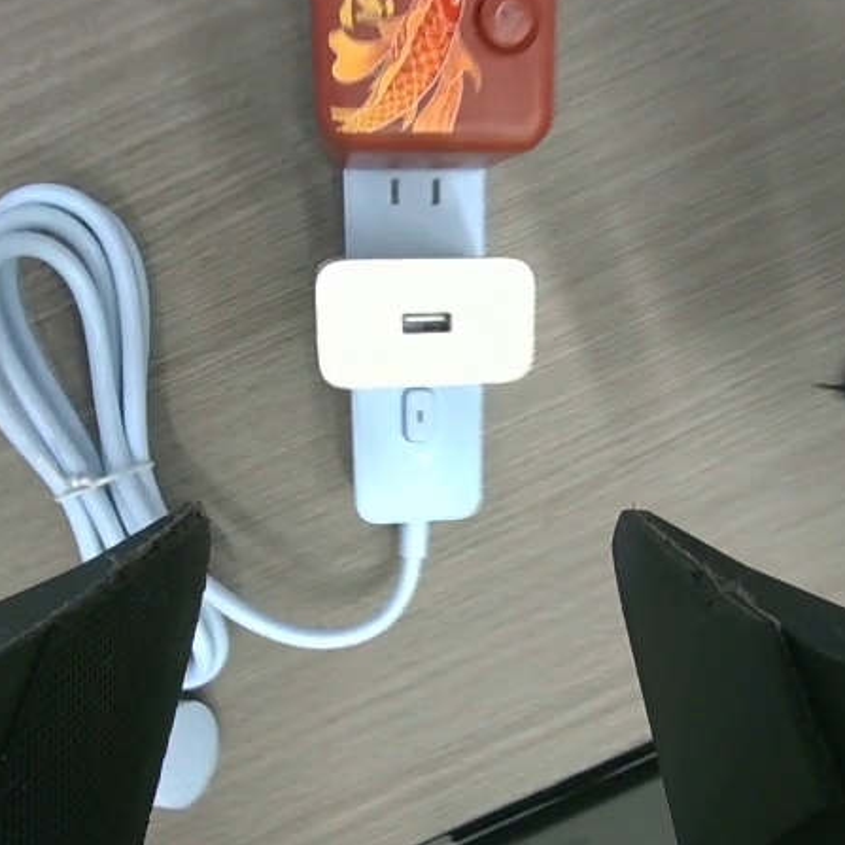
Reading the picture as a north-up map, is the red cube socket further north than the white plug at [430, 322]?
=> yes
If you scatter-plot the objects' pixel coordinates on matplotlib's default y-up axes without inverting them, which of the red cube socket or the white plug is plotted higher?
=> the white plug
